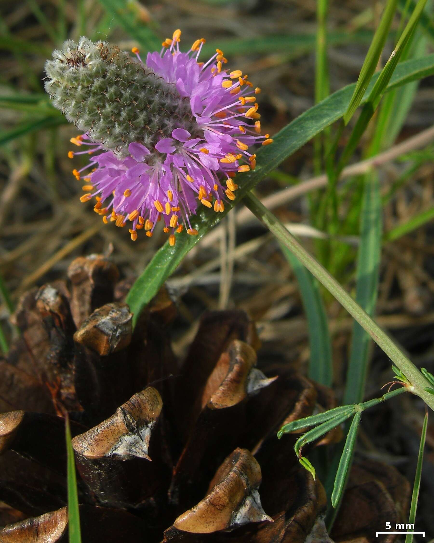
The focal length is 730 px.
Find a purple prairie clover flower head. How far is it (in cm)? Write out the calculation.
Pixel: (156, 129)
Endpoints: (49, 61), (237, 186)
Size in the image = √((237 − 49)² + (186 − 61)²) = 226 px
Actual size ≈ 2.3 cm
Distance = focal length × actual size / size in the image = 730 × 2.3 / 226 = 7.4 cm
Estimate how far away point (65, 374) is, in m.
0.08
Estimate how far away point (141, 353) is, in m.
0.08
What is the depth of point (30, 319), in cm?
8.5
